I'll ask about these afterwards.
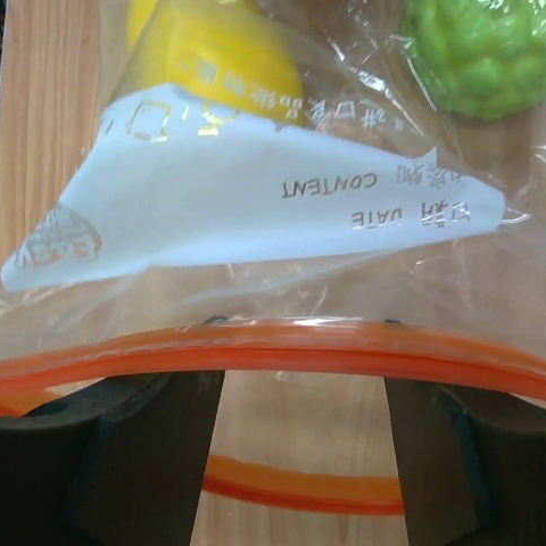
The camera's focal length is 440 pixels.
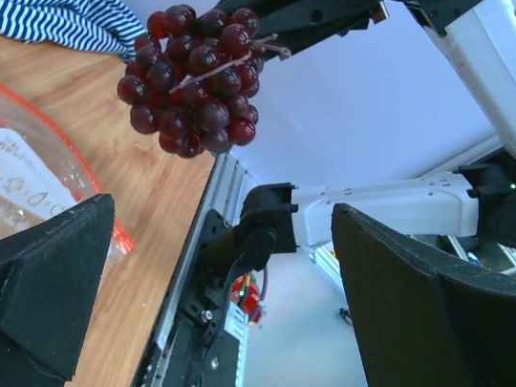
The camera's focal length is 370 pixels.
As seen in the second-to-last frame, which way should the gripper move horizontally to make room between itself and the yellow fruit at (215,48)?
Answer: right
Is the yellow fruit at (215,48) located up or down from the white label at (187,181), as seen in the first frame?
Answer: up
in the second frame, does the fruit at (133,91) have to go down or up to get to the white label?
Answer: down
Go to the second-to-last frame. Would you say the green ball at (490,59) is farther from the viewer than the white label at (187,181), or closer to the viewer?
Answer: farther
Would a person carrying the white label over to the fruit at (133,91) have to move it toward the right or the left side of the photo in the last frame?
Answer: right
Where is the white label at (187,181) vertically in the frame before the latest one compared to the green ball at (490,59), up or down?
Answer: down
